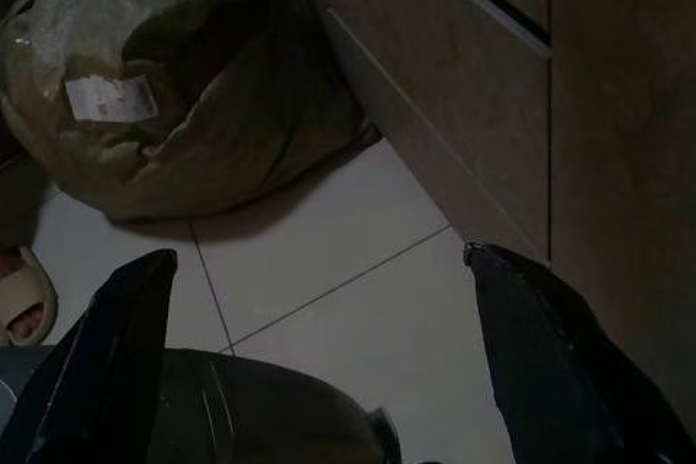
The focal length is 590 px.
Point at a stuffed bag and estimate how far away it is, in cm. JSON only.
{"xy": [176, 58], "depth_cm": 79.1}
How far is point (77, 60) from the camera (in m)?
0.791
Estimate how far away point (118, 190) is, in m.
0.915
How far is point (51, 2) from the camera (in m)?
0.820
